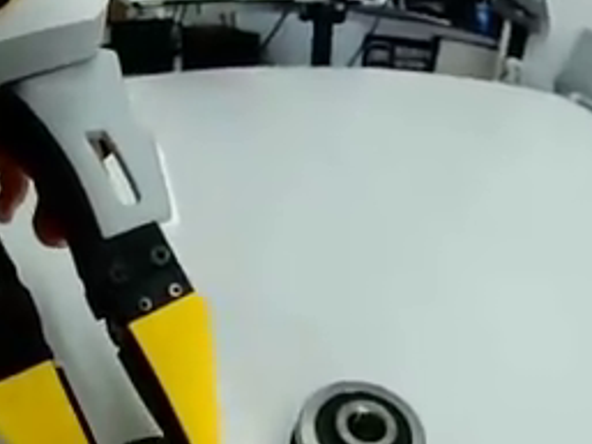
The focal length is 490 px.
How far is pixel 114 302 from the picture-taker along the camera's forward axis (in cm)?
11.4

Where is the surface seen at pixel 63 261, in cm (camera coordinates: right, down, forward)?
(-11.4, 1.6, 22.2)

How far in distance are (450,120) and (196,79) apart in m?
0.298

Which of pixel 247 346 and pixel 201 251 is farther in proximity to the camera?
pixel 201 251

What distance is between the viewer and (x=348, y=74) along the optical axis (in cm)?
67.6

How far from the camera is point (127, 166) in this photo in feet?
0.428

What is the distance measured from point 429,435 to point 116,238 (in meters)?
0.129

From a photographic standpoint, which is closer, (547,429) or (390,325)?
(547,429)

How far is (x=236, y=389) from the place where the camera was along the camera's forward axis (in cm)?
16.8

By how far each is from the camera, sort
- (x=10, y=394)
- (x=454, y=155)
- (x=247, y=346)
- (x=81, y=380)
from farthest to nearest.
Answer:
(x=454, y=155) → (x=247, y=346) → (x=81, y=380) → (x=10, y=394)

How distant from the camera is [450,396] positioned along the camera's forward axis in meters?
0.181

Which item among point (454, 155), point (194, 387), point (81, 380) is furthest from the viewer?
point (454, 155)

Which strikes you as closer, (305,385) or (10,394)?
(10,394)

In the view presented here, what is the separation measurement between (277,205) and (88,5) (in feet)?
0.626

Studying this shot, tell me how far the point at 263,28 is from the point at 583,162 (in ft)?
7.586

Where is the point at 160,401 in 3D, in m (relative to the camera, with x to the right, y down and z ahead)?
(-0.034, 0.046, 0.114)

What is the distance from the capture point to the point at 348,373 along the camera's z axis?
0.184 m

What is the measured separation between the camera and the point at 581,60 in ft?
6.549

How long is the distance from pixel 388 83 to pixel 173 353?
61.6 cm

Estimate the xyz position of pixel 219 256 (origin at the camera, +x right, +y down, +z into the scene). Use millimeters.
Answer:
(-38, 17, 240)

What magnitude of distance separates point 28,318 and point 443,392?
155mm

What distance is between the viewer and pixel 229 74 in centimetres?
59.4

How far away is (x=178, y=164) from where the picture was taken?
0.333 meters
